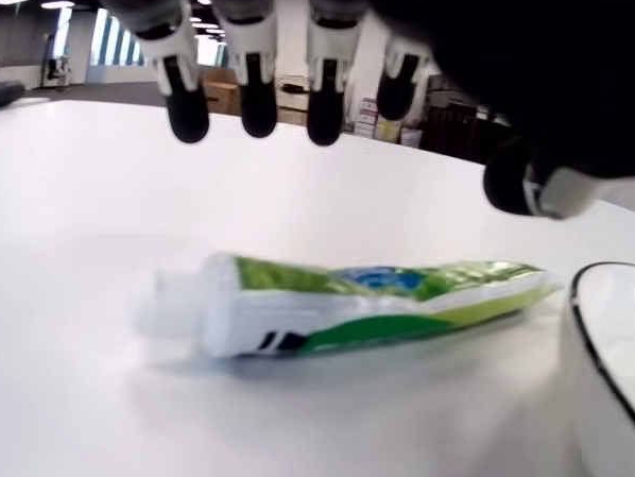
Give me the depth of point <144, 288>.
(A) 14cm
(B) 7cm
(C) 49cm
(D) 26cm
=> A
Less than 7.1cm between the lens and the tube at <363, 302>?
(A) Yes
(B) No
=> B
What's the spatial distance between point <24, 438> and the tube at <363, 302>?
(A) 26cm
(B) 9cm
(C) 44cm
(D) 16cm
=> B
